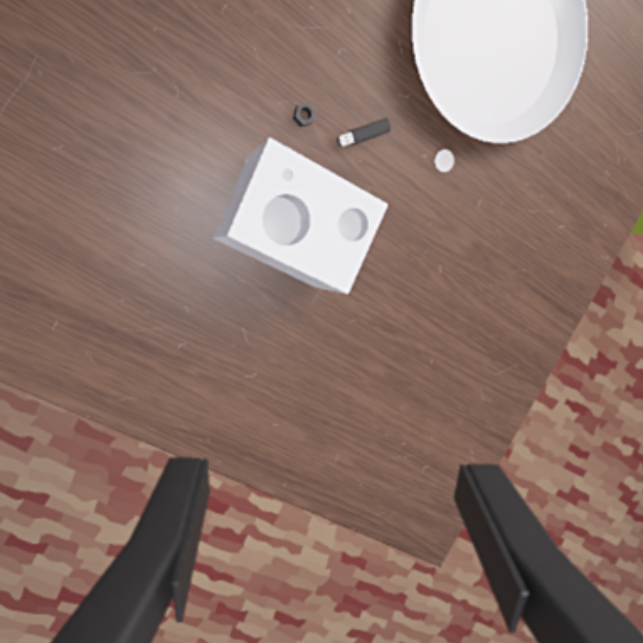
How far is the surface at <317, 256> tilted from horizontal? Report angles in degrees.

0°

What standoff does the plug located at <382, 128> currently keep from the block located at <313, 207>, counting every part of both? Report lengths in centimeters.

4cm

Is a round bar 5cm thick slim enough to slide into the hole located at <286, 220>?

No

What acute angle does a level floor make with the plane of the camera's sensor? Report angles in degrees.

22°

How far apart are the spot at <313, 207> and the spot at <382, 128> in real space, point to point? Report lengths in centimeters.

13cm

